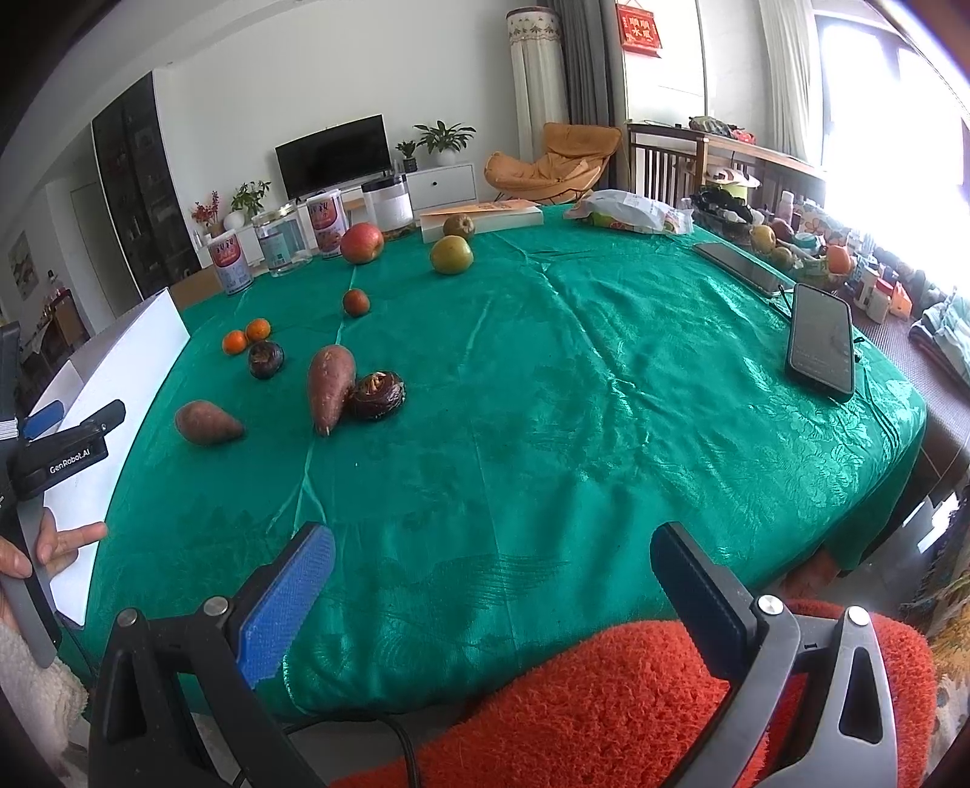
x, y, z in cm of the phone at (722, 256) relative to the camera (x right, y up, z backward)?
(34.2, 23.7, -43.7)
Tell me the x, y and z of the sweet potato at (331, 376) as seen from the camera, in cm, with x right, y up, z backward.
(-12.0, 3.1, -26.4)
